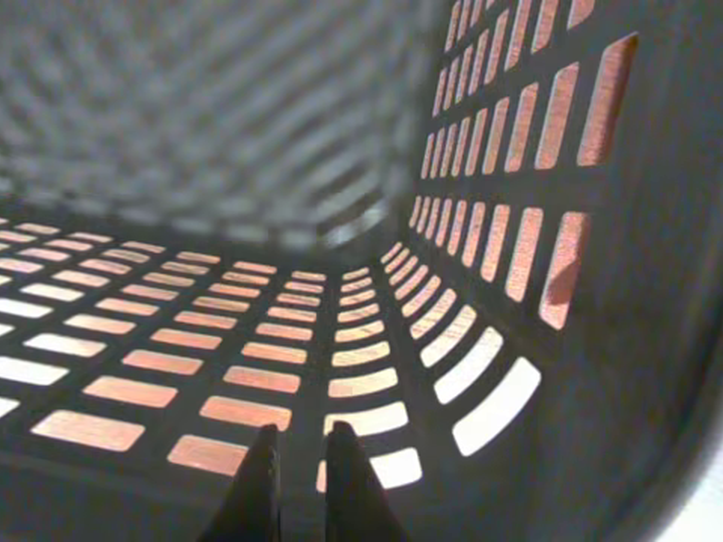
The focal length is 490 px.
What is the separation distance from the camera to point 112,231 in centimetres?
31.7

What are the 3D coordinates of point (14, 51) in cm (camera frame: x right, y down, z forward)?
(-22.9, -14.5, 29.8)

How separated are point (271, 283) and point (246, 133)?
0.101 meters

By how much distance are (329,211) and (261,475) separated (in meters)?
0.254

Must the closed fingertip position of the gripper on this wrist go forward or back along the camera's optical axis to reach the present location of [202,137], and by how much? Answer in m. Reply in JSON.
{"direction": "forward", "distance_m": 0.214}

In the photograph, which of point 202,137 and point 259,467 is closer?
point 259,467

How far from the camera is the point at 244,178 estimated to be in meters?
0.312

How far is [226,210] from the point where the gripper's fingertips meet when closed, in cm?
24.6

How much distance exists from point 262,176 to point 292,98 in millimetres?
53

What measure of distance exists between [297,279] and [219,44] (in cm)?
15.6

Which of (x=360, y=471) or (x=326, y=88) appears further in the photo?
(x=326, y=88)

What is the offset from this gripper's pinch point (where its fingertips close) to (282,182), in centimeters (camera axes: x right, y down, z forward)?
(-4.2, -9.2, 21.8)

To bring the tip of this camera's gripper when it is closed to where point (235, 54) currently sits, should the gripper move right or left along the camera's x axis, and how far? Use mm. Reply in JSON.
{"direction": "left", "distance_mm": 70}

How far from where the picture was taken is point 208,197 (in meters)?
0.314

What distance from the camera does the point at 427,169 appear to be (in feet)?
0.972

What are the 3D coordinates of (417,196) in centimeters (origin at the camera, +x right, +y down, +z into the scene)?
(3.4, -4.6, 30.8)

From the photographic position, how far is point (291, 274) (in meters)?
0.308

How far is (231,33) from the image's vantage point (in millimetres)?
298

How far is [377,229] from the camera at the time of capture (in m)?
0.317

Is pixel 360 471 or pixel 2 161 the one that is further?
pixel 2 161

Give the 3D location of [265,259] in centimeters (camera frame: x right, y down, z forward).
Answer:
(-6.4, -0.8, 32.0)

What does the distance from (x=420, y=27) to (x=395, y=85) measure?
35 mm

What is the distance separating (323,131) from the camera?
308 mm

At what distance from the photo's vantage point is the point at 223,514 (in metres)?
0.061

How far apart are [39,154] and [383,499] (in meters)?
0.346
